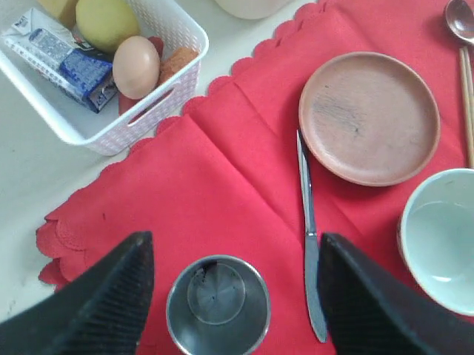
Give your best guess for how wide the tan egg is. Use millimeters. 41
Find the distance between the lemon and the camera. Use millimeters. 346
